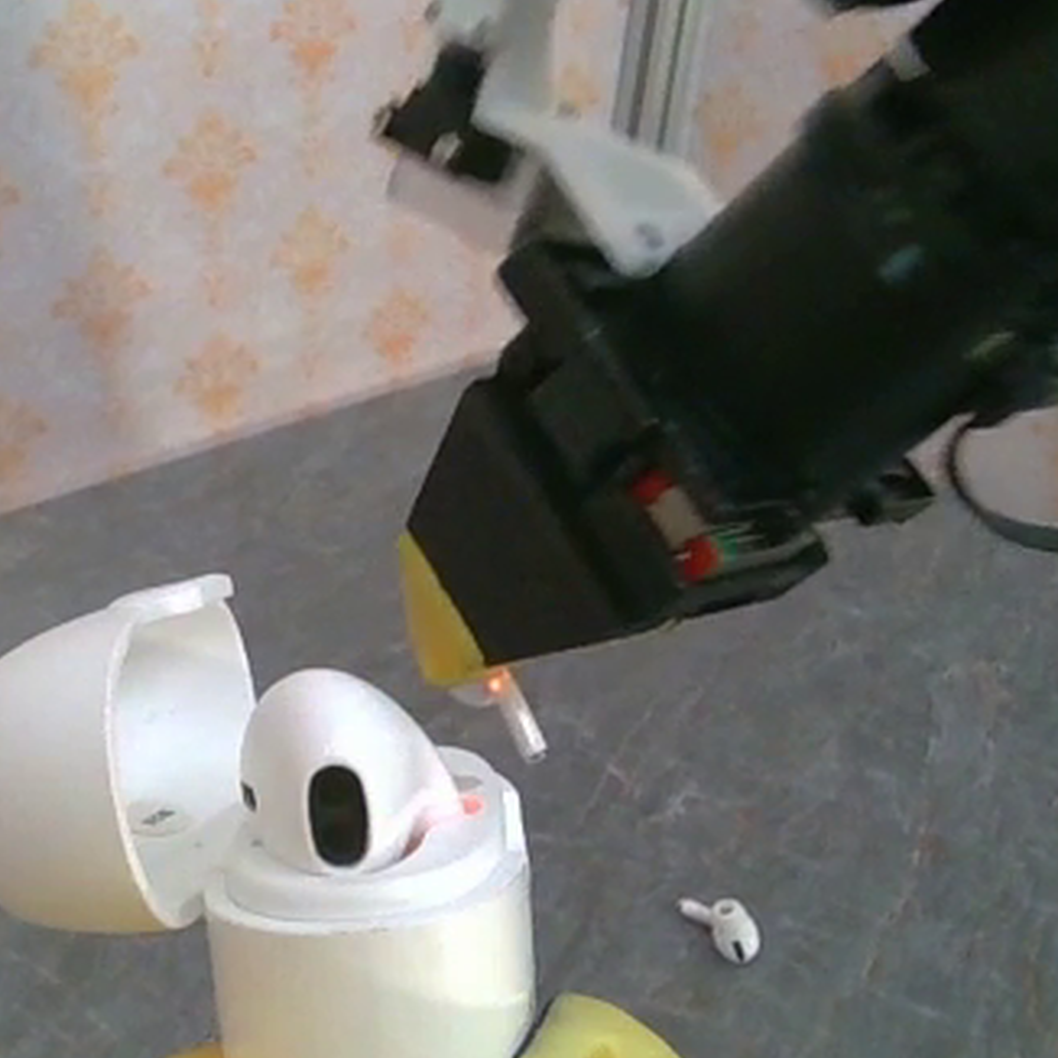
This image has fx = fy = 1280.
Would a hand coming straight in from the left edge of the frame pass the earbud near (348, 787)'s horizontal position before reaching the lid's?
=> no
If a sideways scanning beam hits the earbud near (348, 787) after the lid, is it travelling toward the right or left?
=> right
